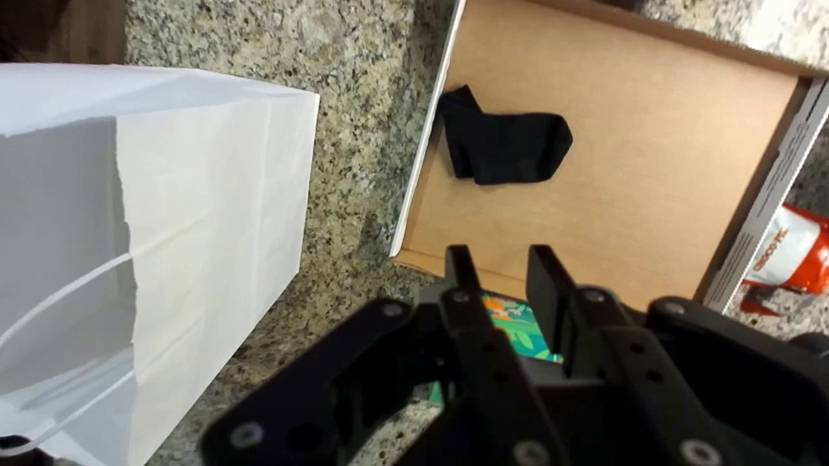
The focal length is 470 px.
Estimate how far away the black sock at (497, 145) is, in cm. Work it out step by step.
True span ≈ 8.5 cm
Edge pixels: (485, 185), (508, 114)
Apparent span = √((508 - 485)² + (185 - 114)²) = 75 px
Distance = focal length · true span / apparent span = 470 · 8.5 / 75 = 53.3 cm
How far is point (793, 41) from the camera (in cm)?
51.4
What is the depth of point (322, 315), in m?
0.63
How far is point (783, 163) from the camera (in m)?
0.54
